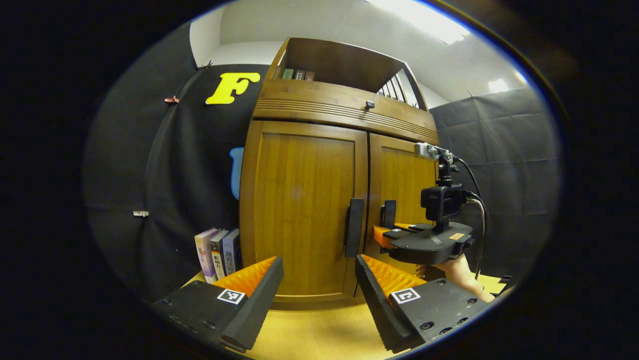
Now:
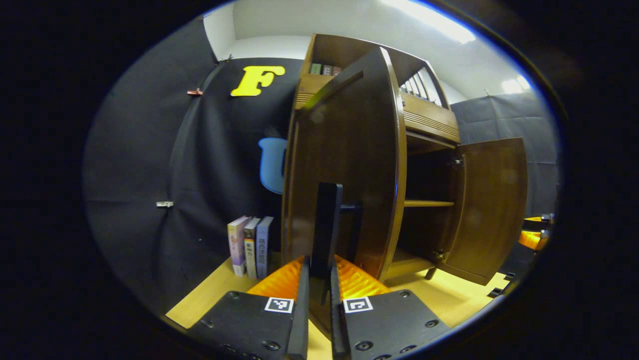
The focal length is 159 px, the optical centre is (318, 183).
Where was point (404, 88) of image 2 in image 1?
[382, 91]
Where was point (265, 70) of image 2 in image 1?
[241, 77]
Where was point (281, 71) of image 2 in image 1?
[256, 77]
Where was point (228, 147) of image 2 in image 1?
[200, 157]
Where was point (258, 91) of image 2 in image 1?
[232, 98]
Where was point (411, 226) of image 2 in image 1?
hidden
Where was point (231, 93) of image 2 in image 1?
[206, 101]
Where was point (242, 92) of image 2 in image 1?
[216, 100]
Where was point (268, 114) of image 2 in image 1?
[240, 122]
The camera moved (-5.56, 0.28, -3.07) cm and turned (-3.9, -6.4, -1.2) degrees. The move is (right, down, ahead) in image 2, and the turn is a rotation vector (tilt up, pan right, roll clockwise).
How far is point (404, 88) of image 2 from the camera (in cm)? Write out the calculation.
Match in image 1: (382, 91)
Lens distortion: too large to triangulate
Depth by eye ≈ 72.5 cm
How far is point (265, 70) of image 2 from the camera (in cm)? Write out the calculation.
Match in image 1: (241, 77)
Lens distortion: too large to triangulate
Depth by eye ≈ 75.1 cm
